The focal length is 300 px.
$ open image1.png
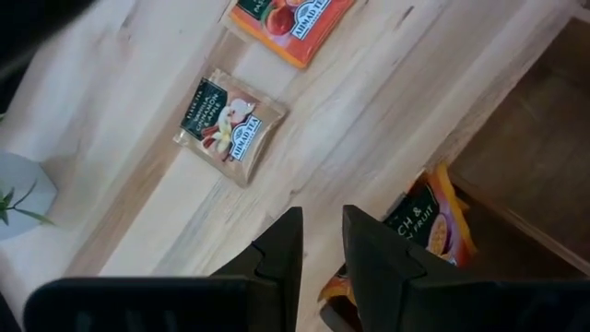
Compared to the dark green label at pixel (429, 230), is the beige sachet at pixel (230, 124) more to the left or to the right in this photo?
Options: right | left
left

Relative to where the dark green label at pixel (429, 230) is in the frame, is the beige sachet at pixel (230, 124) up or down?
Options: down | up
up

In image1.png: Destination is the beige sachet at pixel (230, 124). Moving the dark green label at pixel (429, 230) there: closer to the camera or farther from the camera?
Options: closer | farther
farther

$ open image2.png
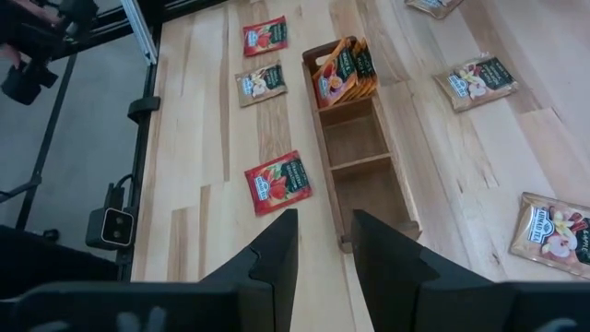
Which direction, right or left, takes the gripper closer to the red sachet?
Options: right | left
left

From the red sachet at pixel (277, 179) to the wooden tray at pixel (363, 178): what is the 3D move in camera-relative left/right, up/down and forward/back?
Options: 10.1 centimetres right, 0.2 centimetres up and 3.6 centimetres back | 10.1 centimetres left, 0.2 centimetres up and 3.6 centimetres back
10.1 centimetres right, 0.2 centimetres up and 3.6 centimetres back

